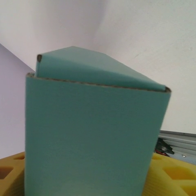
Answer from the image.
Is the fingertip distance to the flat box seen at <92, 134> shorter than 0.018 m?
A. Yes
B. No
B.
